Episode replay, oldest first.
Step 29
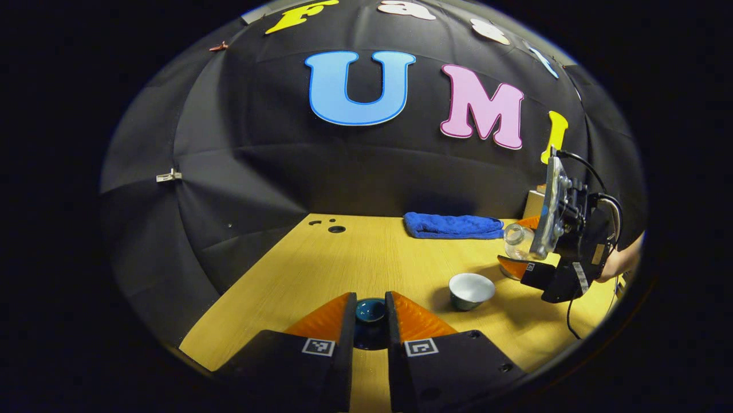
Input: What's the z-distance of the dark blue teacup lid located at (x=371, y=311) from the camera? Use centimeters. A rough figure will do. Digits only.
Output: 12
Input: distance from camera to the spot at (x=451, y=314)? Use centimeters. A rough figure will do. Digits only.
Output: 24
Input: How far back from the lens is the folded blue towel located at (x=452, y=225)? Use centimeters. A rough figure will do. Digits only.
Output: 61
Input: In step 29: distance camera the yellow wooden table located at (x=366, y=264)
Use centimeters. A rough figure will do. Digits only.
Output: 40
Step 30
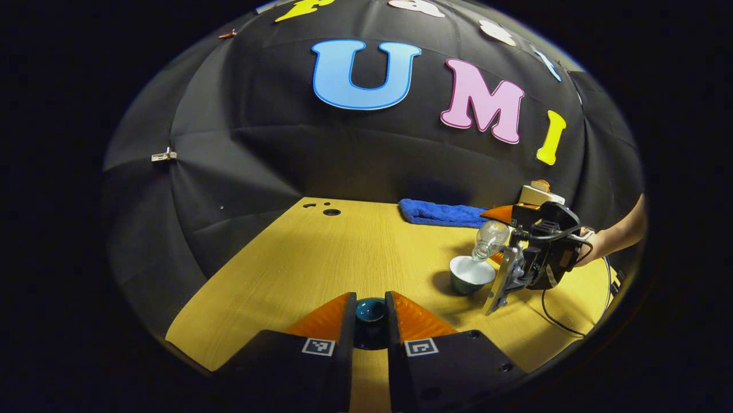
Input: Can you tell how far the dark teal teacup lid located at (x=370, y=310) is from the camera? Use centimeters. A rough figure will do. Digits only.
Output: 12
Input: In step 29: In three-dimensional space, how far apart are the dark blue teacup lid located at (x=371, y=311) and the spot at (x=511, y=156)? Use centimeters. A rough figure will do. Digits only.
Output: 73
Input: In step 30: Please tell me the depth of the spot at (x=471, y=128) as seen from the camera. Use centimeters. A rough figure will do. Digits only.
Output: 50
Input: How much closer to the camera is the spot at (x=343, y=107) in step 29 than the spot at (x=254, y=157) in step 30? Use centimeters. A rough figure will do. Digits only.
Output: 7
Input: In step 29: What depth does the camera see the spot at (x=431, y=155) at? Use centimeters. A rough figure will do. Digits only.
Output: 55
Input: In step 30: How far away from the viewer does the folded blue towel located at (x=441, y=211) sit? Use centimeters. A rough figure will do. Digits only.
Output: 63
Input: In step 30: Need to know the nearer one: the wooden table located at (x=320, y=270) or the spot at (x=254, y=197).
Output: wooden table located at (x=320, y=270)
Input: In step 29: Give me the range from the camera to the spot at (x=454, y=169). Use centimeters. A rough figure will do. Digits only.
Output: 57
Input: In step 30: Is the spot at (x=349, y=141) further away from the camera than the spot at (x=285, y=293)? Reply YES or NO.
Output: YES
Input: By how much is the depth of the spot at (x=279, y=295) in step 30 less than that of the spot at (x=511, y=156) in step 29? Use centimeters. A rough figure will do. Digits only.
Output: 29
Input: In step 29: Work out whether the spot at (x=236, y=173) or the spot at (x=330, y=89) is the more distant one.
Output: spot at (x=236, y=173)
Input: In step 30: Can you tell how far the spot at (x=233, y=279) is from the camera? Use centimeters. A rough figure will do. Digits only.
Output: 23
